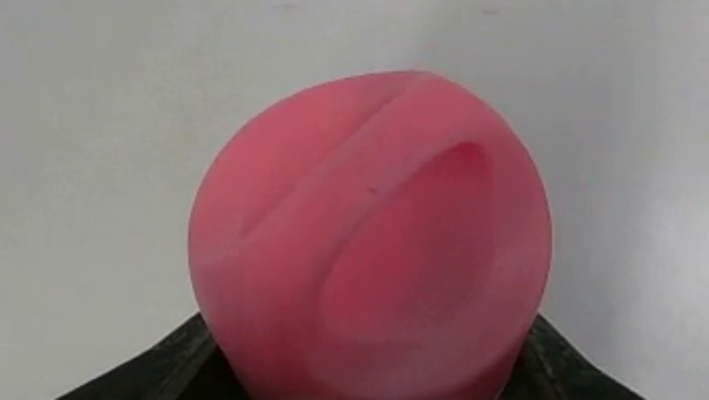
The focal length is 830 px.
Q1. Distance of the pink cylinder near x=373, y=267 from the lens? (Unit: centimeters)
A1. About 9.3 cm.

